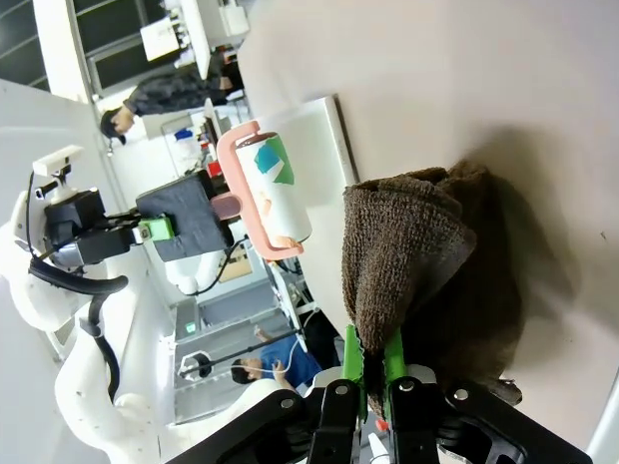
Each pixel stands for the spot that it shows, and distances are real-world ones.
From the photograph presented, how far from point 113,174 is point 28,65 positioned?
2.430 m

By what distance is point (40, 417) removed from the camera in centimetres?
163.8

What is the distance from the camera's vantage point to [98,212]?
0.378 m

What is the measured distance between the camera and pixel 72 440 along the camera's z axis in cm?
184.1

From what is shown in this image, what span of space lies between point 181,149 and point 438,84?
5679 mm

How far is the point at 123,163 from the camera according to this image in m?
5.074

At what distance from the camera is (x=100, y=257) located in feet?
1.118

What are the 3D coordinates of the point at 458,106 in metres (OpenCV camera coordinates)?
(0.080, -0.067, 0.176)

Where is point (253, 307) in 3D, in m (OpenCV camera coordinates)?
(-0.896, 1.206, 5.665)

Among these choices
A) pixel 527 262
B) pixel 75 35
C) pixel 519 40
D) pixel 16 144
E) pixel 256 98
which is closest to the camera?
pixel 519 40

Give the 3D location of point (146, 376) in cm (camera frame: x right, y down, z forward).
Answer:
(-181.7, 160.8, 356.4)

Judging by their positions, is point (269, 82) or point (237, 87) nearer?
point (269, 82)

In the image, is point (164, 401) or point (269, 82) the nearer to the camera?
point (269, 82)

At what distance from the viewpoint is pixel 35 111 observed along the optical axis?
112.97 inches

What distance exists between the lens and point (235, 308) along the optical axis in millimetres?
5729

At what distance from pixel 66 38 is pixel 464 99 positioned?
20.538ft

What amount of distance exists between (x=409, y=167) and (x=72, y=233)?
1.169ft

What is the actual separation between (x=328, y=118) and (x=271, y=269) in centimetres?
225.0

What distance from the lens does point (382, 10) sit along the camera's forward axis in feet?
0.654

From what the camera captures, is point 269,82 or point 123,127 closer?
point 269,82

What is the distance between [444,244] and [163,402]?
4.437 m

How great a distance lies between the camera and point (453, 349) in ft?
0.451

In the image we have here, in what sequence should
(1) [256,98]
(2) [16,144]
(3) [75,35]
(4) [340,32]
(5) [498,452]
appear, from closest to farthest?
(5) [498,452], (4) [340,32], (1) [256,98], (2) [16,144], (3) [75,35]
